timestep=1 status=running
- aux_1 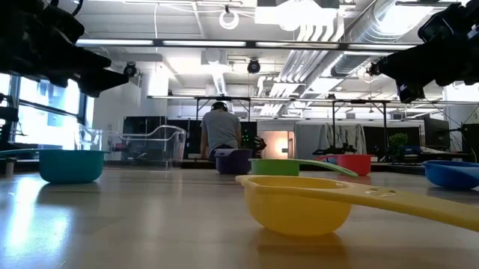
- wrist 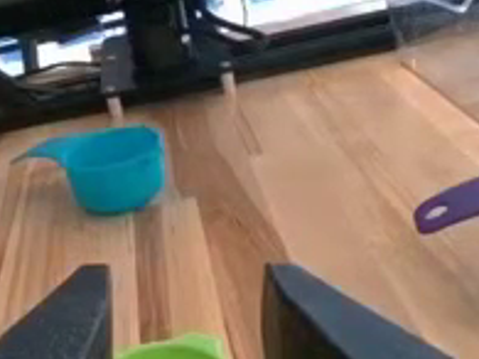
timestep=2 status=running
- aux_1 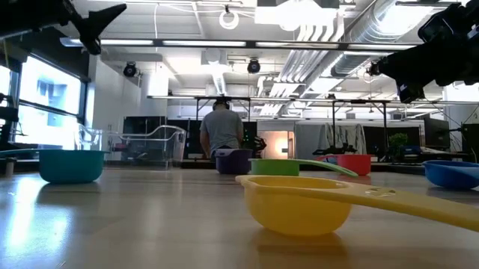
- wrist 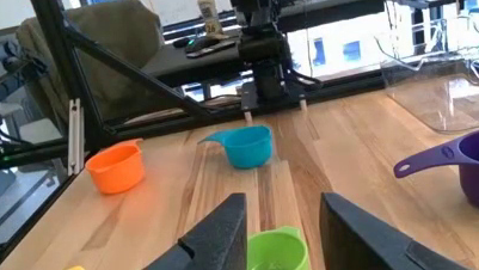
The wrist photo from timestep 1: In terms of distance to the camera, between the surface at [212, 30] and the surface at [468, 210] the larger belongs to the surface at [212, 30].
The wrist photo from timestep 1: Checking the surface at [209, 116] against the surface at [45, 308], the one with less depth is the surface at [45, 308].
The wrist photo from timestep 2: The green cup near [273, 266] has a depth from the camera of 343 millimeters.
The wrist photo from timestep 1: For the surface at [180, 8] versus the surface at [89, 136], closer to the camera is the surface at [89, 136].
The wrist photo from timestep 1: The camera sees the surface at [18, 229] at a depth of 554 millimeters.
